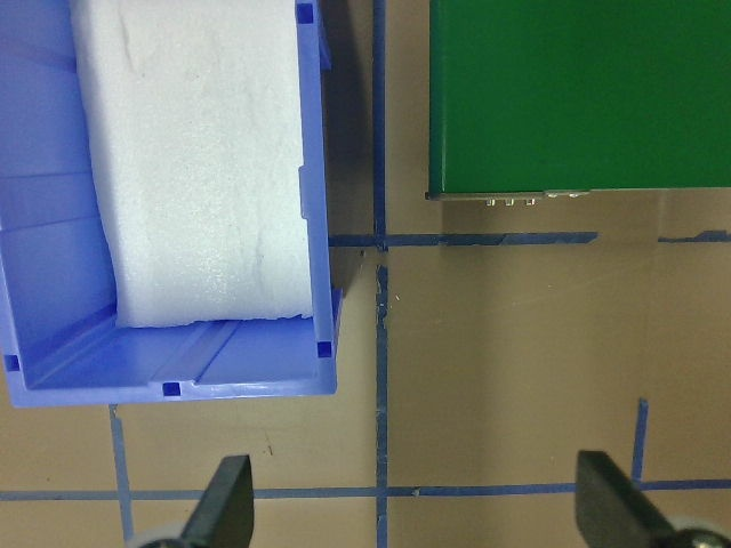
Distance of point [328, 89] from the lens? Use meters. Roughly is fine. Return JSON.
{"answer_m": 0.42}
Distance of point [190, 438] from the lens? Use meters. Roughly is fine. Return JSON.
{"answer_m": 0.50}
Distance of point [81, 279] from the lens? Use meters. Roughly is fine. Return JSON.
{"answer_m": 0.39}
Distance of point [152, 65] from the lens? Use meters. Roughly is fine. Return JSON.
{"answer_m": 0.39}
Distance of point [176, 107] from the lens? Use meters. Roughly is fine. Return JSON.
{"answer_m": 0.39}
